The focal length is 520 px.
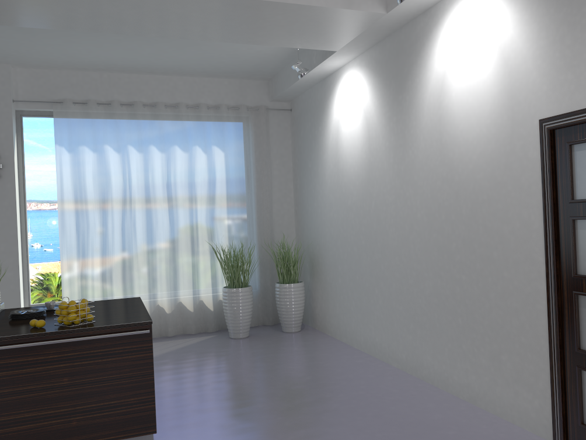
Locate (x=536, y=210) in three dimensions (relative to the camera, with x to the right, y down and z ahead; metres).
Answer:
(1.57, -0.06, 3.35)

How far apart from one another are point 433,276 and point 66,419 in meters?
2.98

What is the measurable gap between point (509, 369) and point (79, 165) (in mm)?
5406

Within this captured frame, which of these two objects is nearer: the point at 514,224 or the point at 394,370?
the point at 514,224

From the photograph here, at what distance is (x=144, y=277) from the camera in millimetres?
6757

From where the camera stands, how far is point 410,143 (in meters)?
4.68

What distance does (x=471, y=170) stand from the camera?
391 cm

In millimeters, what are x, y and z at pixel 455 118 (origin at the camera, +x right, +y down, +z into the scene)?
(1278, -794, 4067)

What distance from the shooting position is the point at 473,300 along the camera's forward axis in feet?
13.0

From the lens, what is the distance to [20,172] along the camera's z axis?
645cm

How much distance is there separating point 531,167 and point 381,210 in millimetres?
1973

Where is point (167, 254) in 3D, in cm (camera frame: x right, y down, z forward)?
(-166, 46, 686)

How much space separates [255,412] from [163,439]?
29.6 inches

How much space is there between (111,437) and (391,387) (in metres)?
2.33

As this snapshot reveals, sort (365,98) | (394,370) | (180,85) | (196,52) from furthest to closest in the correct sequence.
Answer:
(180,85) > (196,52) > (365,98) > (394,370)

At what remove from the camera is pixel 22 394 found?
10.6 ft

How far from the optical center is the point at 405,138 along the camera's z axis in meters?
4.75

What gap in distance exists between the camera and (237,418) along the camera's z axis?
395 centimetres

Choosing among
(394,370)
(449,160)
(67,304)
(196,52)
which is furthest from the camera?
(196,52)

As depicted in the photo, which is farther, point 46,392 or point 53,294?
point 53,294

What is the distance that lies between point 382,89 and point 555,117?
2.17 metres

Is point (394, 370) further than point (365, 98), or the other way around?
point (365, 98)

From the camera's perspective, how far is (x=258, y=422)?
385 cm
